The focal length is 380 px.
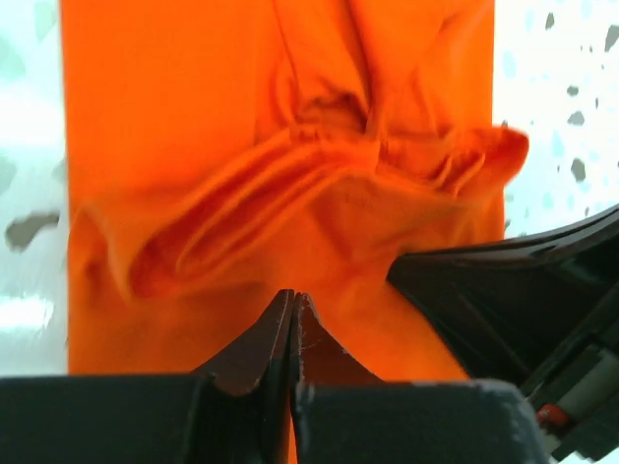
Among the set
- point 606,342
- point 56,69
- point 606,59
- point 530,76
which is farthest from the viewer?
point 606,59

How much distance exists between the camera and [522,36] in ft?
0.797

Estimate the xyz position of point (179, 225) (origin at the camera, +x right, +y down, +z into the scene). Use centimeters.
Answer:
(-4.9, -0.2, 14.4)

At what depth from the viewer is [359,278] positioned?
0.612 feet

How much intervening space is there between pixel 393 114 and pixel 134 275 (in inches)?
5.18

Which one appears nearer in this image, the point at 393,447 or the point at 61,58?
the point at 393,447

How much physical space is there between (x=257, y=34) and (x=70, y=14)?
68 mm

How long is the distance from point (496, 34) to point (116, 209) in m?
0.237

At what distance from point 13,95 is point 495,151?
218mm

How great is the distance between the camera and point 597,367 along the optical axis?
11.5 centimetres

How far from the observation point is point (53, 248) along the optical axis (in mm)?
149

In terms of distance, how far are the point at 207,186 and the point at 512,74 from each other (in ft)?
0.702

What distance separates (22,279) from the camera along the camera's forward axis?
0.145 metres

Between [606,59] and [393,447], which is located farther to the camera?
[606,59]

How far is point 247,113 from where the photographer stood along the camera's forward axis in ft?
0.538

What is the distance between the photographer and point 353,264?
185 millimetres

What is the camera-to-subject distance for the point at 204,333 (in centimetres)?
16.2

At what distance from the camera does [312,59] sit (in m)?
0.166

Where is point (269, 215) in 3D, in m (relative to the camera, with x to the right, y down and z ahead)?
(-0.015, -0.006, 0.148)

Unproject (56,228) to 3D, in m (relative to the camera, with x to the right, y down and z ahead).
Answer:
(-0.098, -0.001, 0.148)

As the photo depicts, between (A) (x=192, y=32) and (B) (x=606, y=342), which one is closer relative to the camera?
(B) (x=606, y=342)

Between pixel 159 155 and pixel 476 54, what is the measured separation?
18.6 centimetres

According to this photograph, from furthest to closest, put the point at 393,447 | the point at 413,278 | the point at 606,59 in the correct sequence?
the point at 606,59 > the point at 413,278 > the point at 393,447
